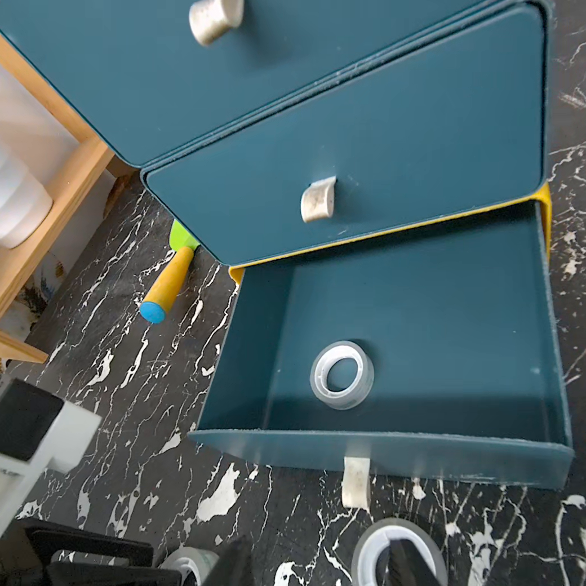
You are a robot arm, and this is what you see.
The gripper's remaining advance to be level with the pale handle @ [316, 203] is 4.6 inches.
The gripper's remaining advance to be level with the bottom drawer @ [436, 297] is 7.1 inches.
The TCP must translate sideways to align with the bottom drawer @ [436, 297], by 3.0 inches to the right.
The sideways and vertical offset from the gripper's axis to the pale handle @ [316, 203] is 0.1 inches to the left and 2.5 inches up.
